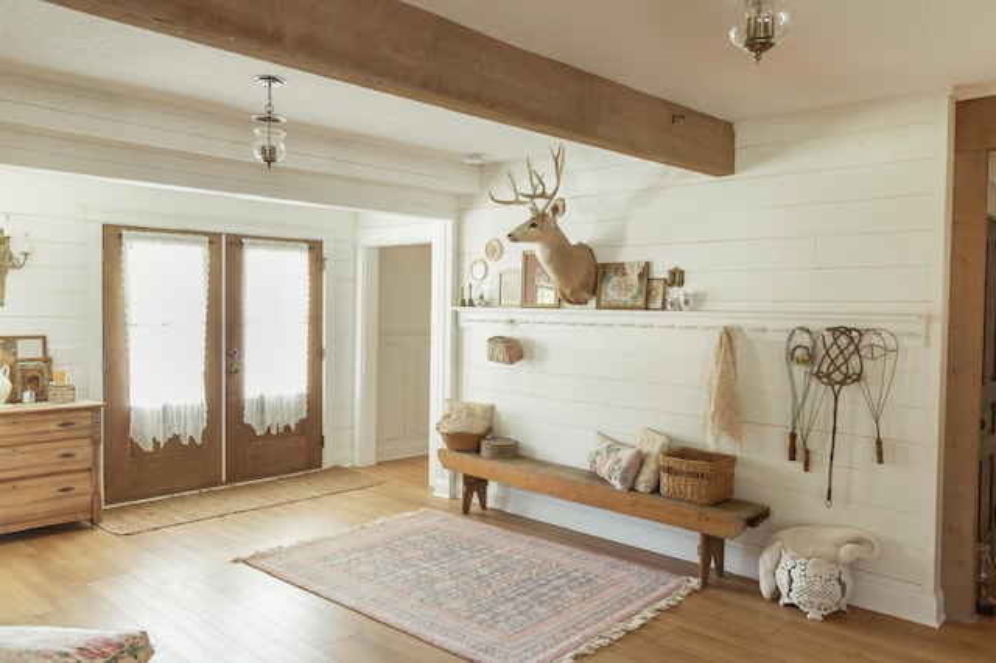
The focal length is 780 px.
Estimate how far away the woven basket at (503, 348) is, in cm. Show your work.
Edges: (486, 350), (523, 350)
Real size ≈ 25.6 cm
Size in the image = 523 - 486 = 37 px
Distance from the camera = focal length · real size / size in the image = 780 · 25.6 / 37 = 539.7 cm
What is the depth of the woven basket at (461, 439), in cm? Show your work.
Edges: (439, 433), (490, 431)
Real size ≈ 35.3 cm
Size in the image = √((490 - 439)² + (433 - 431)²) = 51 px
Distance from the camera = focal length · real size / size in the image = 780 · 35.3 / 51 = 539.9 cm
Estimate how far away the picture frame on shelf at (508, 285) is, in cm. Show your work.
Edges: (510, 268), (510, 307)
Real size ≈ 27.0 cm
Size in the image = 307 - 268 = 39 px
Distance from the camera = focal length · real size / size in the image = 780 · 27.0 / 39 = 540.0 cm
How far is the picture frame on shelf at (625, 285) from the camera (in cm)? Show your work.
Edges: (597, 285), (648, 285)
Real size ≈ 31.4 cm
Size in the image = 648 - 597 = 51 px
Distance from the camera = focal length · real size / size in the image = 780 · 31.4 / 51 = 480.2 cm
